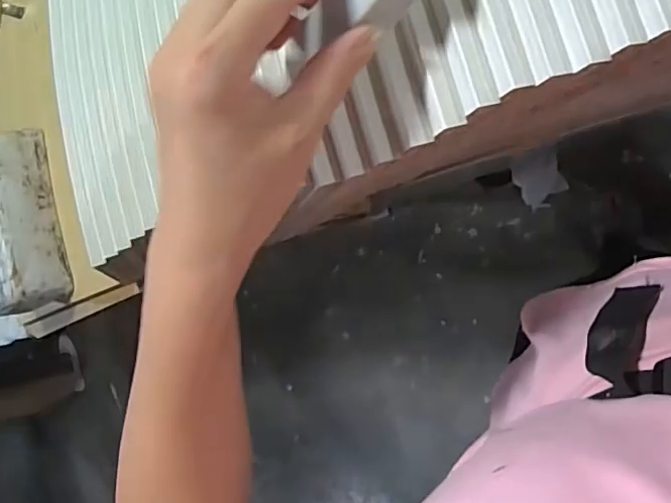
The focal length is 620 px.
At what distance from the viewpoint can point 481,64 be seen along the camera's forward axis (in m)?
0.262

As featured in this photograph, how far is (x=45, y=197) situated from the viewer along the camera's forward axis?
0.768 meters

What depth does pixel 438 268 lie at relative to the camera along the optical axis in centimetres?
145.1

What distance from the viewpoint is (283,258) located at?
1.670m

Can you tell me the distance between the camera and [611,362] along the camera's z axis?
320 millimetres

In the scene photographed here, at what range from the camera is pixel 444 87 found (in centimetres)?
27.4

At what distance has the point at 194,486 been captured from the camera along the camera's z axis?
0.317 m

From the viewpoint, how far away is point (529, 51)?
9.79 inches
